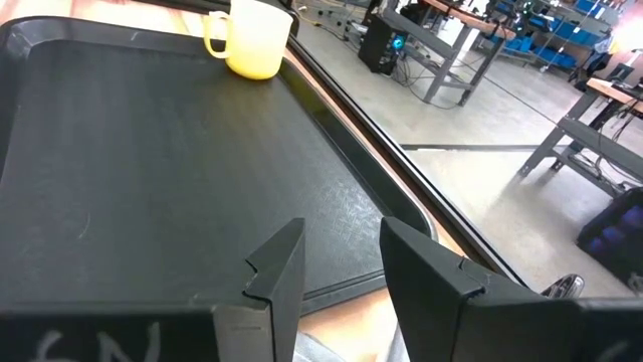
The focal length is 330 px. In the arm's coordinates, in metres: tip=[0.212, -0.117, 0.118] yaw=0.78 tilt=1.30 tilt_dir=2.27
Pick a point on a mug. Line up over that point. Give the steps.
Mug: pixel (254, 37)
Where the gripper would land: below the picture
Error right in the picture ≈ -0.086 m
Error up in the picture ≈ 0.394 m
Picture right, in the arm's axes = (cos(yaw), sin(yaw)) = (cos(0.78), sin(0.78)) = (0.711, 0.703)
Picture up, in the arm's axes = (-sin(yaw), cos(yaw)) = (-0.703, 0.711)
Move = error right × picture right + error up × picture up = -0.086 × (0.711, 0.703) + 0.394 × (-0.703, 0.711) = (-0.338, 0.220) m
Goal = tip + move = (0.212, -0.117) + (-0.338, 0.220) = (-0.126, 0.103) m
Length of the move = √((-0.338)² + 0.220²) = 0.403 m
Lined up already (within 0.02 m)? 0.403 ≥ 0.02, so no
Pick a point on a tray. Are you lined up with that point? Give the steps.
Tray: pixel (151, 172)
Where the gripper would land: below the picture
Error right in the picture ≈ -0.128 m
Error up in the picture ≈ 0.156 m
Picture right, in the arm's axes = (cos(yaw), sin(yaw)) = (cos(0.78), sin(0.78)) = (0.711, 0.703)
Picture up, in the arm's axes = (-sin(yaw), cos(yaw)) = (-0.703, 0.711)
Move = error right × picture right + error up × picture up = -0.128 × (0.711, 0.703) + 0.156 × (-0.703, 0.711) = (-0.201, 0.021) m
Goal = tip + move = (0.212, -0.117) + (-0.201, 0.021) = (0.011, -0.096) m
Length of the move = √((-0.201)² + 0.021²) = 0.202 m
Lined up (within 0.02 m)? 0.202 ≥ 0.02, so no
